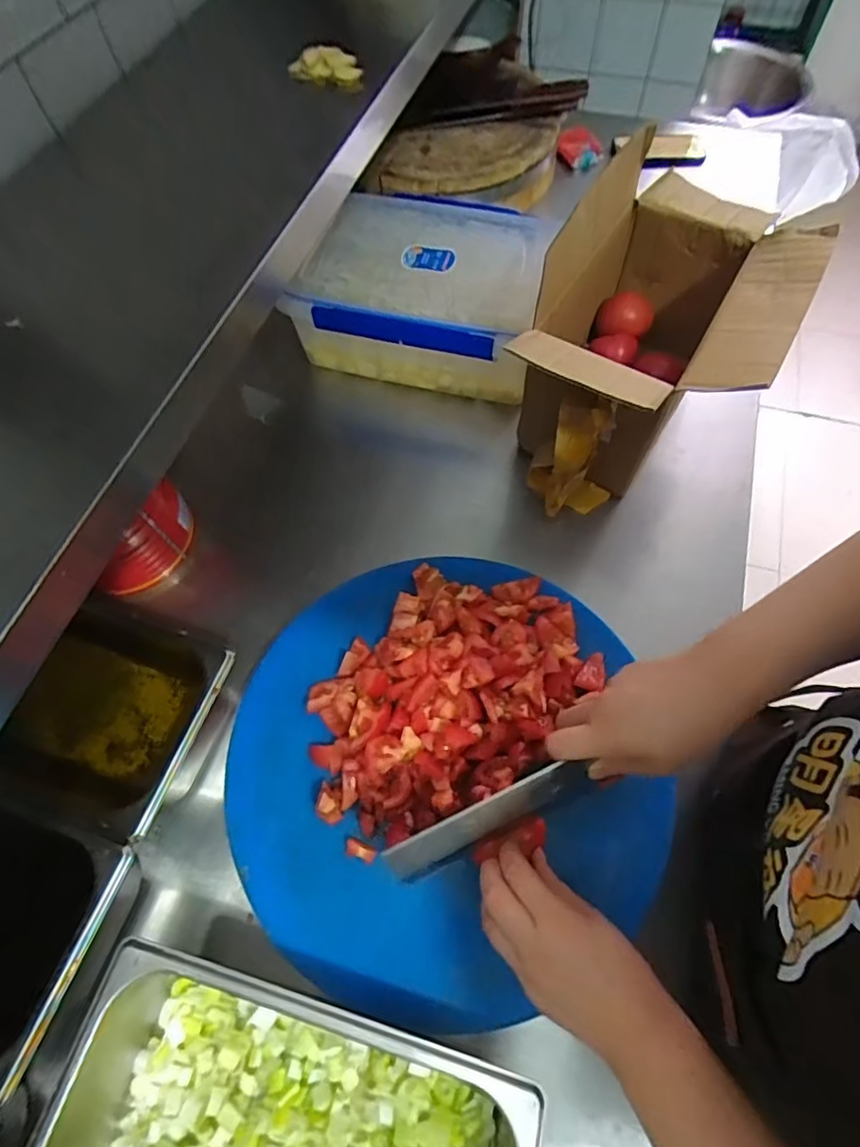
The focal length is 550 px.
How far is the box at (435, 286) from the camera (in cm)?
75.5
